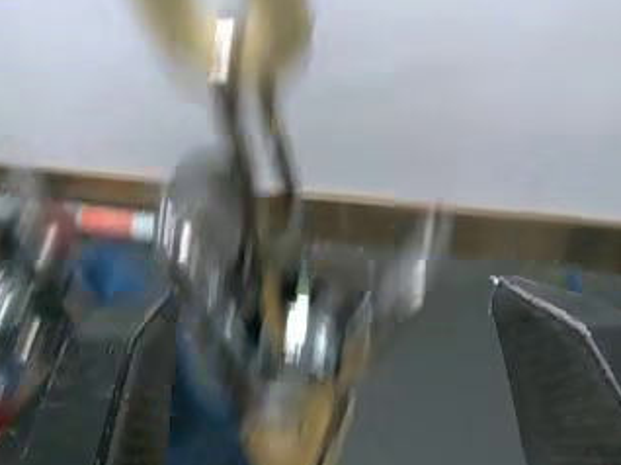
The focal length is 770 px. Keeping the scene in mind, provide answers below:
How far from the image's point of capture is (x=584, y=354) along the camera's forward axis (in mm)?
79

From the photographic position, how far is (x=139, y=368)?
0.252ft

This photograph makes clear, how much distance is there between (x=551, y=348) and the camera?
0.287 feet

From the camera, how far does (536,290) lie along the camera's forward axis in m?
0.10
